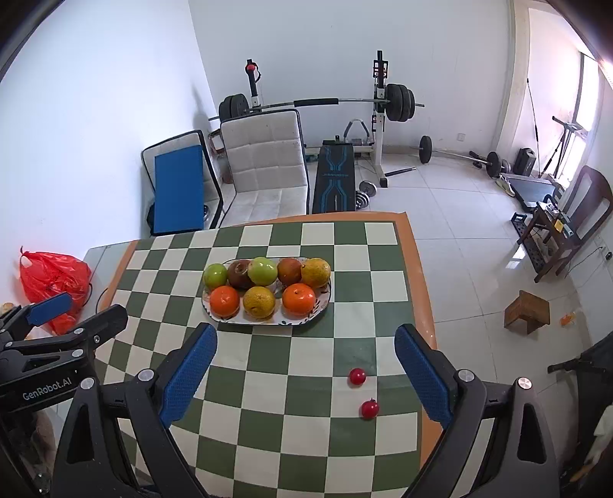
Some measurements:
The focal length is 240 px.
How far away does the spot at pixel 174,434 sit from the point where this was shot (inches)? The z-distance from the camera to the spot at pixel 174,434 is 12.3 inches.
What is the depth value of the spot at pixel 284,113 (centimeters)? The distance from the camera to the spot at pixel 284,113 is 93.2 centimeters.
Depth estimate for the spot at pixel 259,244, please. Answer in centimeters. Seen from the camera, the spot at pixel 259,244 lies at a depth of 58.1 centimeters.
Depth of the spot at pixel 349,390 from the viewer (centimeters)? Relative to the camera, the spot at pixel 349,390 sits at a depth of 35.8 centimeters.
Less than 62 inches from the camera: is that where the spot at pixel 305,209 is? Yes.
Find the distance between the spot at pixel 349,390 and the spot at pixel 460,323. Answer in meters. The 3D distance between the spot at pixel 349,390 and the spot at pixel 460,323 comes to 1.057 meters.
